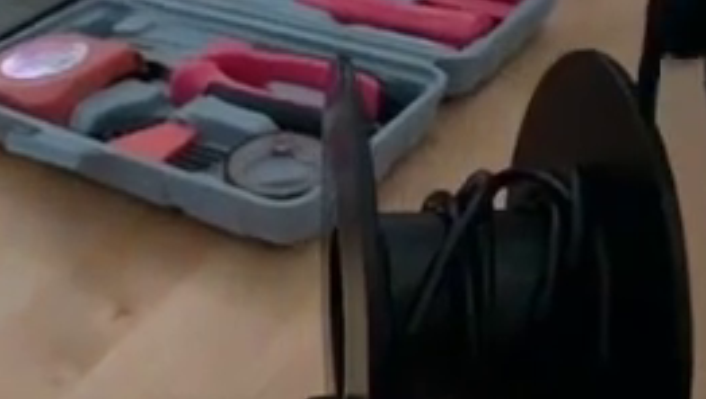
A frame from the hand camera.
1. What's the depth of the black spool at pixel <564, 300> in this frame?
A: 116 millimeters B: 44 millimeters C: 71 millimeters
A: 116 millimeters
2. Is point <28, 241> at less than 600 millimeters from the camera?
A: No B: Yes
B: Yes
3. Tell me which of point <219, 384> and point <101, 265> sits nearer to the lens.
A: point <219, 384> B: point <101, 265>
A: point <219, 384>
4. Work out how far the black spool at pixel <564, 300> is from point <489, 163>.
A: 1102 millimeters B: 252 millimeters C: 121 millimeters D: 527 millimeters
B: 252 millimeters
5. Estimate the camera's range to point <489, 163>.
A: 74 millimeters B: 215 millimeters C: 126 millimeters D: 365 millimeters
D: 365 millimeters
6. What's the distance from my viewpoint to point <71, 198>?
A: 227 millimeters B: 97 millimeters C: 148 millimeters D: 347 millimeters
D: 347 millimeters
7. Give me the range from the camera to point <87, 87>.
A: 108 millimeters B: 378 millimeters C: 202 millimeters D: 707 millimeters
B: 378 millimeters
8. How much distance separates the camera from point <222, 138>?
A: 585 millimeters B: 356 millimeters
B: 356 millimeters
